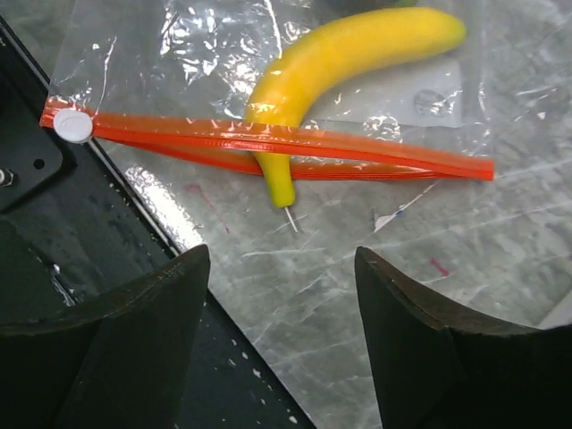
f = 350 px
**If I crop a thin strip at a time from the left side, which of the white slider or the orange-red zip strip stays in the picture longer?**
the orange-red zip strip

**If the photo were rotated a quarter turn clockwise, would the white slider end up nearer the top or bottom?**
top

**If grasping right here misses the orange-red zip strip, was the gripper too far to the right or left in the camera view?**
left

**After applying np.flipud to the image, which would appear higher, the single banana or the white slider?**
the white slider

